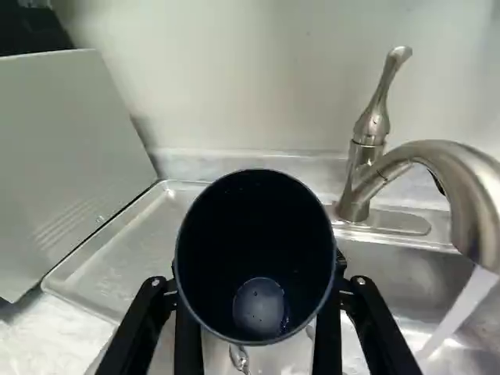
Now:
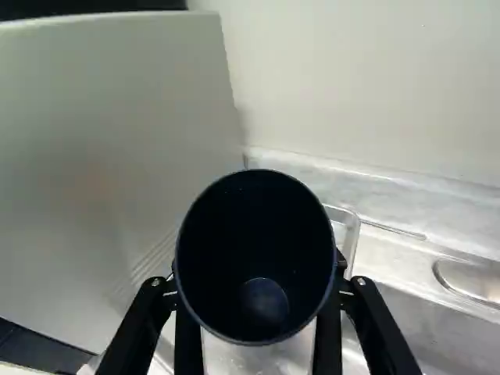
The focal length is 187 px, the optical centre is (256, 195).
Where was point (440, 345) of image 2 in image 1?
hidden
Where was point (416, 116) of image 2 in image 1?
[252, 110]
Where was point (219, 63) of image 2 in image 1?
[106, 83]
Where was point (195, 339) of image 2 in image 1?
on the gripper
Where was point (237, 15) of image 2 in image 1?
[123, 50]
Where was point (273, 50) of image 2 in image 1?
[153, 73]
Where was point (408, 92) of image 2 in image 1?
[242, 95]
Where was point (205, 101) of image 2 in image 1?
[95, 110]
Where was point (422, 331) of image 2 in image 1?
hidden
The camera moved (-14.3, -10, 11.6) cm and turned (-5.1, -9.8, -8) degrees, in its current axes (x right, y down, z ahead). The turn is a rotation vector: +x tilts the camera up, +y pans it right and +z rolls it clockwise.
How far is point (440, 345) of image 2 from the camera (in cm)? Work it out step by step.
Same point in image 1: hidden, so can't triangulate
Estimated depth ≈ 28.7 cm
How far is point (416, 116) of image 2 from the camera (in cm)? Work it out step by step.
Same point in image 1: (252, 110)
Lens distortion: small
With the camera's turn undone = (252, 110) rotated by (5.1, 9.8, 8) degrees = (299, 90)
Disparity in x = 299 - 416 = -117 px
Pixels from centre = 299 - 256 = 43 px
Depth = (focal length * move right - pixels from centre * move ahead) / disparity = (187 * (-14.3) - 43 * 11.6) / (-117) = (-2674.1 - 498.8) / (-117) = -3172.9 / (-117) = 27.1 cm
